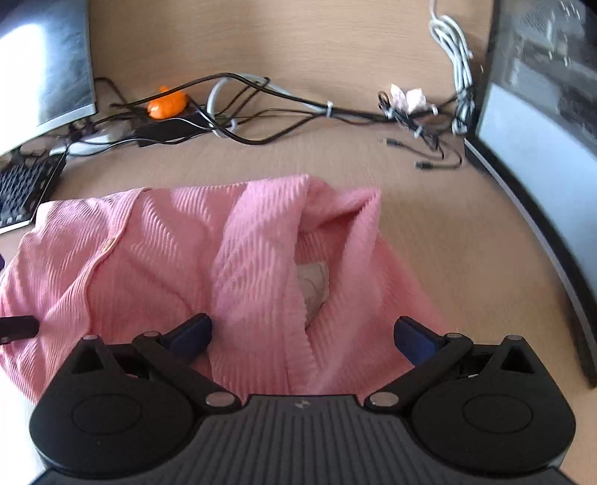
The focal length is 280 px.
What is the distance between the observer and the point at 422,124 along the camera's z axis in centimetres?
34.8

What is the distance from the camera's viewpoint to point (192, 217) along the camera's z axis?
152mm

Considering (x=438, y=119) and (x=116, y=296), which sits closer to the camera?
(x=116, y=296)

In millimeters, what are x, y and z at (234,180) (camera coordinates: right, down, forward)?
(-71, -75, 275)

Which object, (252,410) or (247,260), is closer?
(252,410)

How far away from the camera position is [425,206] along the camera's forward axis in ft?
0.821

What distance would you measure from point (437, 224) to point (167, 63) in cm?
43.7

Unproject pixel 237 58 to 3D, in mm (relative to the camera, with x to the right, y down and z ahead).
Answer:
(-96, -287, 328)

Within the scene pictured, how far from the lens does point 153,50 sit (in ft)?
0.985

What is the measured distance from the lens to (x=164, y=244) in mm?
136

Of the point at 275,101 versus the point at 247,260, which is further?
the point at 275,101

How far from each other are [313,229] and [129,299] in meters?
0.109

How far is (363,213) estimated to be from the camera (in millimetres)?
171

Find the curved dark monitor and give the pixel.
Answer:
(45, 63)

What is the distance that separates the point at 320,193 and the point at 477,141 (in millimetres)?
282

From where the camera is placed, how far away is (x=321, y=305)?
0.432ft

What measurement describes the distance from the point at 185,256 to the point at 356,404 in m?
0.113

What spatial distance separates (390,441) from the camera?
0.043 metres
